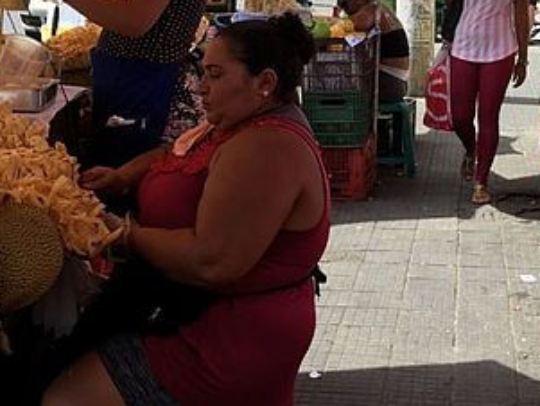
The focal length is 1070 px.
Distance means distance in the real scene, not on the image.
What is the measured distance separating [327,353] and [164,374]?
95.2 inches

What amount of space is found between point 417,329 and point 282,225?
2.75 m

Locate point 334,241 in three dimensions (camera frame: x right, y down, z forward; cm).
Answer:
(45, 26, 746)

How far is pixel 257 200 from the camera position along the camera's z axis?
120 inches

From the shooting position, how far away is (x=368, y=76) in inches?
341

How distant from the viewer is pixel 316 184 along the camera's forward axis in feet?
10.5

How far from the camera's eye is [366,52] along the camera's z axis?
8718 mm

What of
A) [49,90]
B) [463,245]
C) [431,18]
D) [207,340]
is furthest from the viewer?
[431,18]

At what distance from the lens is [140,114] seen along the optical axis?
4273 mm

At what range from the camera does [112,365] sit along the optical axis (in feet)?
10.4

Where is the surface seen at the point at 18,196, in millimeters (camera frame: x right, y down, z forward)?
(-607, -20, 2718)

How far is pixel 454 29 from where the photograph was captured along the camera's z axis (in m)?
8.36

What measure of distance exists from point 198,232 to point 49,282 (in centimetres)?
47

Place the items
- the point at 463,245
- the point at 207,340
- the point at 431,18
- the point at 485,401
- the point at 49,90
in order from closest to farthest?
the point at 207,340 < the point at 49,90 < the point at 485,401 < the point at 463,245 < the point at 431,18

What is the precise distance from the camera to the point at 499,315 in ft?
19.6

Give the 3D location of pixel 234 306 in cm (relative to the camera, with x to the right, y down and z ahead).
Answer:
(-10, 29, 317)

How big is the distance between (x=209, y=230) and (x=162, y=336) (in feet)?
1.13

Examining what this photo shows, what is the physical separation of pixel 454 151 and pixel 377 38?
2261 millimetres

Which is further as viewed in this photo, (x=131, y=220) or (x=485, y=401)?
(x=485, y=401)

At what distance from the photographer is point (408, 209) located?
838 centimetres

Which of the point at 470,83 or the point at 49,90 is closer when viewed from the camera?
the point at 49,90

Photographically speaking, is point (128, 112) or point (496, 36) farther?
point (496, 36)

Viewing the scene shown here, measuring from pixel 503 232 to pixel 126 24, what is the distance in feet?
14.6
